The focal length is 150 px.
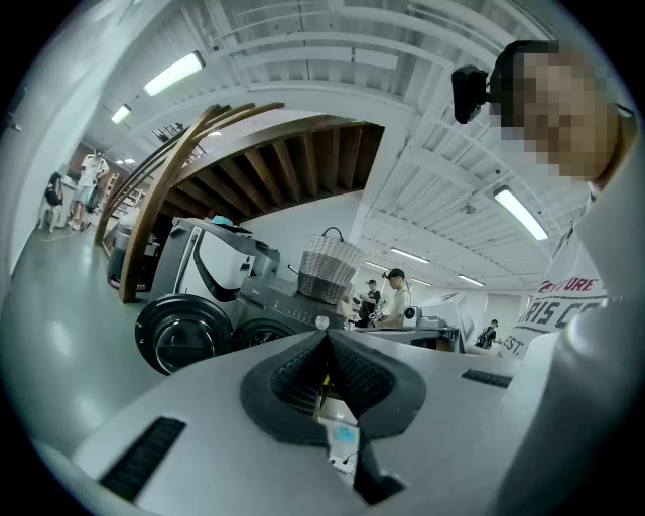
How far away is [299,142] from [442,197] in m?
2.016

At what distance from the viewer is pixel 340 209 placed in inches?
87.71

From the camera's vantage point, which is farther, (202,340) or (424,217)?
(424,217)

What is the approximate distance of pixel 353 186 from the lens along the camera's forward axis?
223.2cm

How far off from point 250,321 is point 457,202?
2739mm

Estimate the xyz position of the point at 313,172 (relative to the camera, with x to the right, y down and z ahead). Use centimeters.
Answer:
(-11.3, -100.8, 170.4)

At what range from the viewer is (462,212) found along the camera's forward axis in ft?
5.977

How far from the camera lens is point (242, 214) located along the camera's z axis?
6.849ft

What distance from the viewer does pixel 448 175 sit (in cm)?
122.7

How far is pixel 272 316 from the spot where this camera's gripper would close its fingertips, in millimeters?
717

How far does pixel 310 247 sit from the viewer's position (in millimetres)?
1001

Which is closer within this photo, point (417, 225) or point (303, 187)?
point (303, 187)

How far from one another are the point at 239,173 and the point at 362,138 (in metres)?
1.364

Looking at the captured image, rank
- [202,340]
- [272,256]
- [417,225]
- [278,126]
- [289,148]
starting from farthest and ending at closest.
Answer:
[417,225] → [272,256] → [289,148] → [278,126] → [202,340]

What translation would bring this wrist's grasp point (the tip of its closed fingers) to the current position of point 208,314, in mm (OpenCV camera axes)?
(-550, 225, 480)

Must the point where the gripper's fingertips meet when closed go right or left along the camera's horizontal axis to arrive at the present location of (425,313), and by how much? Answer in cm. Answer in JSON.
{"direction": "right", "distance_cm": 14.5}

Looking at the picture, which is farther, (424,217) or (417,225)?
(417,225)

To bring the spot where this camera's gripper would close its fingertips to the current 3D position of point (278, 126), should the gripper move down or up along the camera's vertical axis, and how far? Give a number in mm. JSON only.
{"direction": "up", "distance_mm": 1175}

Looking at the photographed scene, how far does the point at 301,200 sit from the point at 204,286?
1778 mm

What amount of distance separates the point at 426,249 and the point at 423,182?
8.101 ft

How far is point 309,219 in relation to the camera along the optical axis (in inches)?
85.91

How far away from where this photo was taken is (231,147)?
1.049 metres

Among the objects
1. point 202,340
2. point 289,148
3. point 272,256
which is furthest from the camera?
point 272,256

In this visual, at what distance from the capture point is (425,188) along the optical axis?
1.794m

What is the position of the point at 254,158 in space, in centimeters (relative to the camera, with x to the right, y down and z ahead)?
(-64.6, -91.6, 121.7)

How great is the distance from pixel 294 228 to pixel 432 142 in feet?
6.469

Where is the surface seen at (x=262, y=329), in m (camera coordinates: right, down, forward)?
(-0.315, 0.380, 0.715)
